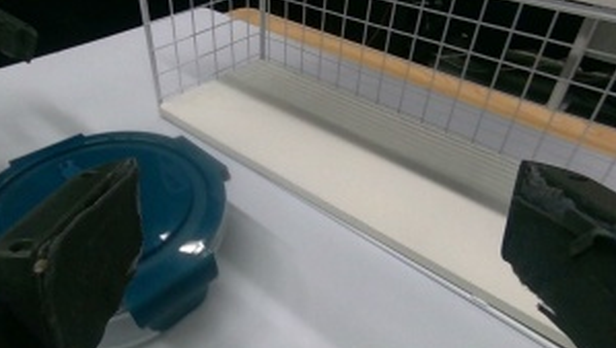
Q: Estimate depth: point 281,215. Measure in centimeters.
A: Roughly 35.0 centimetres.
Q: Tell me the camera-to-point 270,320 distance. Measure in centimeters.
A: Roughly 27.7 centimetres.
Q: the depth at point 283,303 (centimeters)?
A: Roughly 28.8 centimetres.
